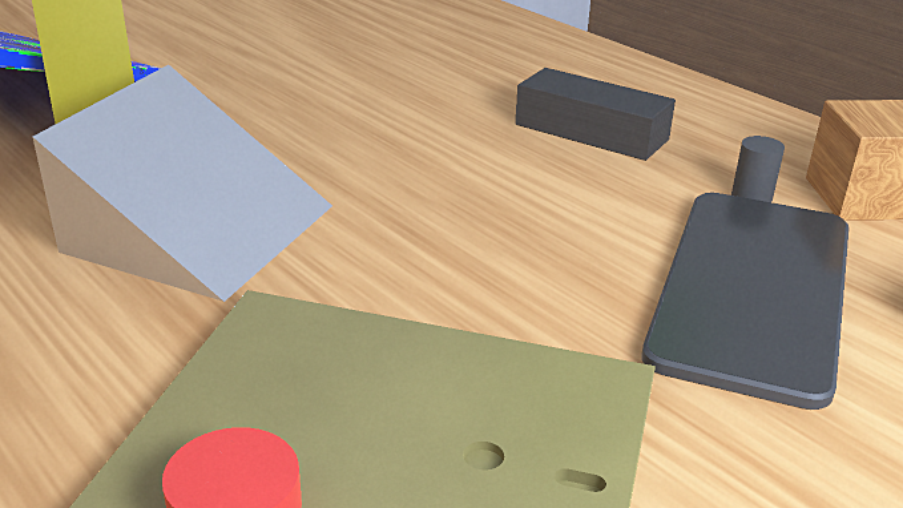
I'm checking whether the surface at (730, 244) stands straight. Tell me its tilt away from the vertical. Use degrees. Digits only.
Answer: 90
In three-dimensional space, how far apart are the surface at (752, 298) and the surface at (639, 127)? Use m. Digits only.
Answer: 0.159
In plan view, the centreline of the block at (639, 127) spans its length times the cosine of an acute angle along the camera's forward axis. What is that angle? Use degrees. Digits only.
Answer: 58
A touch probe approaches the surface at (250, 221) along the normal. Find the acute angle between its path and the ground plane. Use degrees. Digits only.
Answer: 57
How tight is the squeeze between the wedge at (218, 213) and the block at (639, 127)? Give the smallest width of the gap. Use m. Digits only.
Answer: 0.148
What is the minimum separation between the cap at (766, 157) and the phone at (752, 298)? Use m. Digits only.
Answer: 0.006
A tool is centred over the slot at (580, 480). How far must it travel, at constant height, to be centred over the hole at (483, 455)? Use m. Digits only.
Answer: 0.035
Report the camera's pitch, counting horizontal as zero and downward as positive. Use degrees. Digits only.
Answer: 32
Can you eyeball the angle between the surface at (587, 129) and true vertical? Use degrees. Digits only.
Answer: 0
